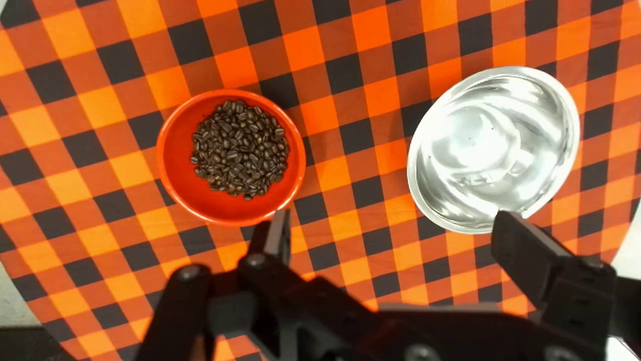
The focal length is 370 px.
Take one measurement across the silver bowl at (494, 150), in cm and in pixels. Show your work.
Physical span ≈ 19.7 cm
Opposite edges: (408, 182), (578, 115)
Span in pixels = sqrt((578 - 408)^2 + (182 - 115)^2) = 183 px
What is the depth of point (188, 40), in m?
0.413
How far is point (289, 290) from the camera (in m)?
0.095
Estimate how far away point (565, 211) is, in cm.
54.9
